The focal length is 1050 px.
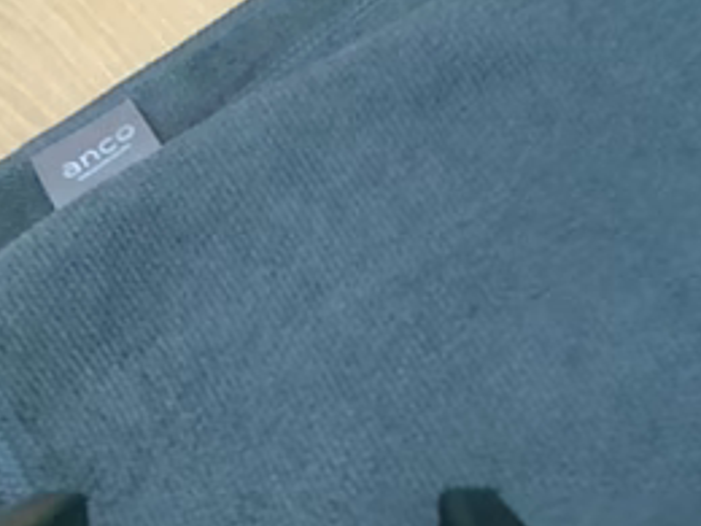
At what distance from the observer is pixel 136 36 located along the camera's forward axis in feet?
0.98

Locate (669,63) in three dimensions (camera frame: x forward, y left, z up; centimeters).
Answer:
(24.2, -7.4, 4.6)

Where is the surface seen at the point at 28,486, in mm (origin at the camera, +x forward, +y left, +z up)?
(226, 69, -48)

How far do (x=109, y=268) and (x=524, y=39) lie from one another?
0.363 feet

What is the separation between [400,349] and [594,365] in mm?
41

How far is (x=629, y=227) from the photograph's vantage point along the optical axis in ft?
0.75

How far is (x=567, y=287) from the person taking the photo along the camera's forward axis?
227 millimetres

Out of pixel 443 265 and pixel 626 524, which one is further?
pixel 443 265

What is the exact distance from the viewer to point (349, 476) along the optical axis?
215mm

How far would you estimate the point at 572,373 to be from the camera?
0.22 m

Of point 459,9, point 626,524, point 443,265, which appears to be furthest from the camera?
point 459,9

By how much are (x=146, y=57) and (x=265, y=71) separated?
39 millimetres

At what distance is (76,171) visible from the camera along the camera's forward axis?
0.876 ft

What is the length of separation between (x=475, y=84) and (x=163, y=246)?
0.08 metres

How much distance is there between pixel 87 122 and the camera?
28.0 centimetres

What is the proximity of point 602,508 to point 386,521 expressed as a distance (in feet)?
0.14

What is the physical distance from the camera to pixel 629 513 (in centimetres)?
20.8

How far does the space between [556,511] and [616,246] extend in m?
0.06

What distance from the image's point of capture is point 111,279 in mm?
236

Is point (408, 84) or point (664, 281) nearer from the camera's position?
point (664, 281)

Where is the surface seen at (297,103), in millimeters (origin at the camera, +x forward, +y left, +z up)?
(248, 12, 37)

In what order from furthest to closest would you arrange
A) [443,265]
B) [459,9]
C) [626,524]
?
1. [459,9]
2. [443,265]
3. [626,524]
